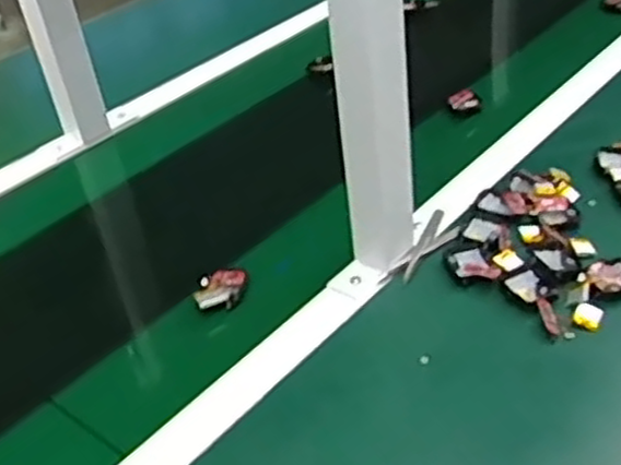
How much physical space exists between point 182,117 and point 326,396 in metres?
0.472

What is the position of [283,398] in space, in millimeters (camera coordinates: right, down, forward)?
(-19, 122, 586)

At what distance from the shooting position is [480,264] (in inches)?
25.74

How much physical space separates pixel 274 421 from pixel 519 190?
31.8 centimetres

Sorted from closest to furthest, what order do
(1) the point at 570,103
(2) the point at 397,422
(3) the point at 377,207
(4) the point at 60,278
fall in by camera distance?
(2) the point at 397,422, (3) the point at 377,207, (4) the point at 60,278, (1) the point at 570,103

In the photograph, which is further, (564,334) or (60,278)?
(60,278)

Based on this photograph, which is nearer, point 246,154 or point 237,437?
point 237,437

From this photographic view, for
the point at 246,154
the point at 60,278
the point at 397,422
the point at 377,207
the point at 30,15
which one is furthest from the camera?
the point at 60,278

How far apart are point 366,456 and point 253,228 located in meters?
0.493

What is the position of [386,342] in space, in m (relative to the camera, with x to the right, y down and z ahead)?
(0.058, 0.084, 0.610)

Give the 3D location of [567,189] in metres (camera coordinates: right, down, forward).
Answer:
(0.236, -0.040, 0.720)

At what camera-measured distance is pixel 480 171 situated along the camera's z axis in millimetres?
1740

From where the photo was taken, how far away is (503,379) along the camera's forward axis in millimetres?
568

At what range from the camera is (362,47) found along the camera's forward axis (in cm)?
57.3

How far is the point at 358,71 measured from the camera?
0.586m

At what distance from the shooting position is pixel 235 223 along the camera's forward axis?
39.87 inches

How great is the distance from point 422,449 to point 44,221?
2.882ft

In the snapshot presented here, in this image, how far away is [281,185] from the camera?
3.201ft

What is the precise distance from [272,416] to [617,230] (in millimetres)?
339

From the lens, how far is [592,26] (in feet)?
4.615

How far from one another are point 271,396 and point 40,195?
2.625 feet

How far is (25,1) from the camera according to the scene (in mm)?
834

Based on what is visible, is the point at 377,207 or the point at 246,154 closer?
the point at 377,207
